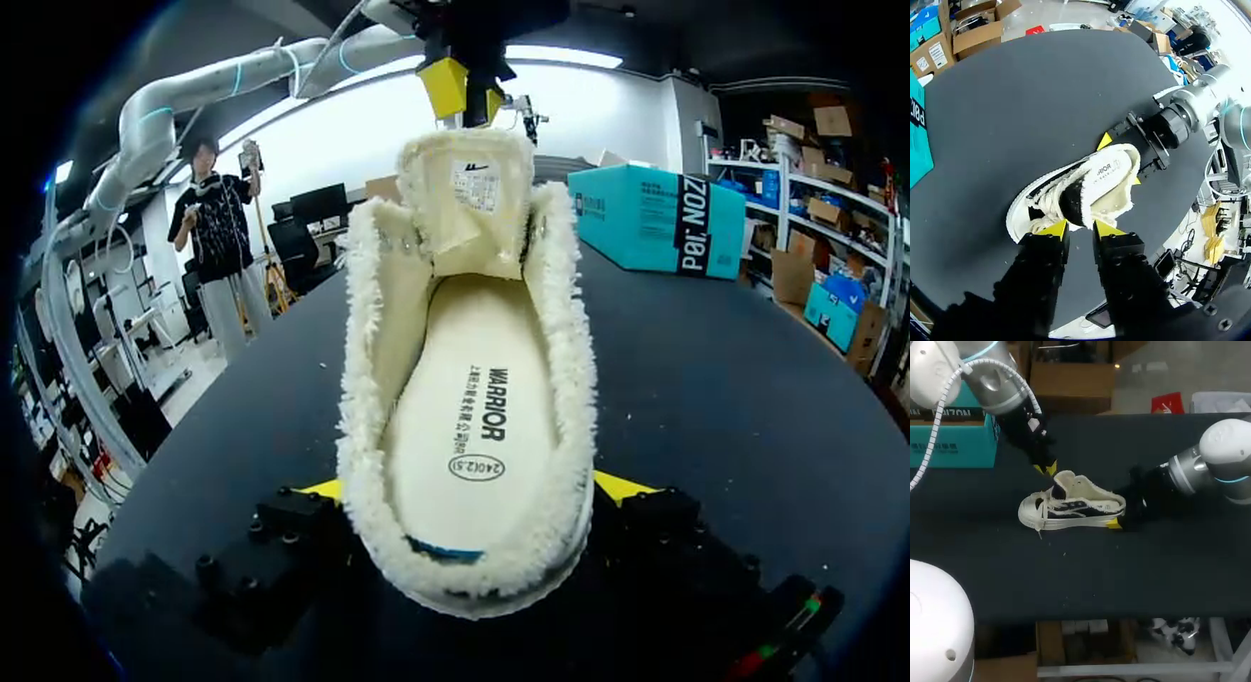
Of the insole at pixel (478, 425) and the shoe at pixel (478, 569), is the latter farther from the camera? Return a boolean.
False
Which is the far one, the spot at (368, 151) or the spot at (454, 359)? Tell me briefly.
Probably the spot at (368, 151).
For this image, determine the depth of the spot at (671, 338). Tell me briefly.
Estimated at 200 mm.
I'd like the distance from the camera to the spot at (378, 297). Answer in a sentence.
The spot at (378, 297) sits about 92 mm away.
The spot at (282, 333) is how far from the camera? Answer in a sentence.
It's 277 mm away.
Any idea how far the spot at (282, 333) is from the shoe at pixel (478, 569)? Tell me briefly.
About 316 mm, straight-line.
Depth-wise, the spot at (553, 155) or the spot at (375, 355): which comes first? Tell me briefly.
Looks like the spot at (375, 355).
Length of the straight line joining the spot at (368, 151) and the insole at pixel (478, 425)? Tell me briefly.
Just about 3516 mm.
